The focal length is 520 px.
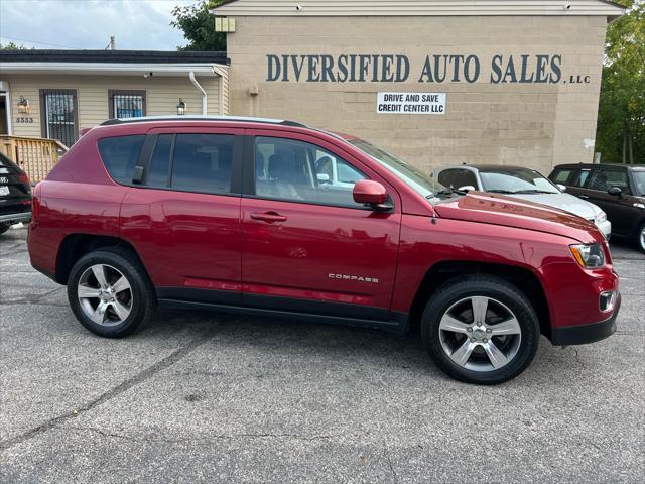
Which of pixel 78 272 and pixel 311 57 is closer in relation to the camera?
pixel 78 272

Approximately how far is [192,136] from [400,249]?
1.90 m

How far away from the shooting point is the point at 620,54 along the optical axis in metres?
25.4

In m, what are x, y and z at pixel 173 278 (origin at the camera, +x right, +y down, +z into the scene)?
(-1.20, 0.30, 4.17)

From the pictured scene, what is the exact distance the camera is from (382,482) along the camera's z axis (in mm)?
2570

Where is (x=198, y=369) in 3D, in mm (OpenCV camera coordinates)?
(-916, 938, 3814)

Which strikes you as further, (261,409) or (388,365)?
(388,365)

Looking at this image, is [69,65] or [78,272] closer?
[78,272]

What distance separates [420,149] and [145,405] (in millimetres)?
12433

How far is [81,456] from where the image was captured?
8.99 feet

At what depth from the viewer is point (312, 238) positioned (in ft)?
12.3

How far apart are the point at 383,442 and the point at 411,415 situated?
36 cm

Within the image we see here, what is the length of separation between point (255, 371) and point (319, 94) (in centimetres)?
1182

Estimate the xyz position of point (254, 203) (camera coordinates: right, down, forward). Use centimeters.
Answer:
(-51, -29, 391)

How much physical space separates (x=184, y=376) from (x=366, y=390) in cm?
129

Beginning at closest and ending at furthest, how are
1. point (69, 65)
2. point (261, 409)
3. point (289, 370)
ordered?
point (261, 409) → point (289, 370) → point (69, 65)

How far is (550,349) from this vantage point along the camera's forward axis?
14.0 feet

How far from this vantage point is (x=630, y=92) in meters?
23.8

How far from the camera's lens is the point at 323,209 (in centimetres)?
376

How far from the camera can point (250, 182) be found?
397cm

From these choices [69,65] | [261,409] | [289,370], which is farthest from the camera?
[69,65]

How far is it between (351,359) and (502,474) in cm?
158

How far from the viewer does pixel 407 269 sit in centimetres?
362
